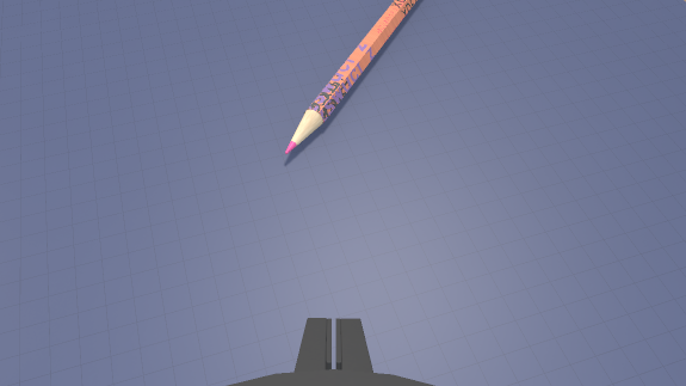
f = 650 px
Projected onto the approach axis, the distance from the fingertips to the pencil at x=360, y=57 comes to 126 mm.
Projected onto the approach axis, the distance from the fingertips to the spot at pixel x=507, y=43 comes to 149 mm.
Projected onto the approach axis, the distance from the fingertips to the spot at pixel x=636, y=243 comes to 65 mm.
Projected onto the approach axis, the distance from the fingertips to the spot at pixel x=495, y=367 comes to 30 mm.
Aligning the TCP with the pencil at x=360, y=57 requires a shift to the right.
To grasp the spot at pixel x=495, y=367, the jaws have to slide right.
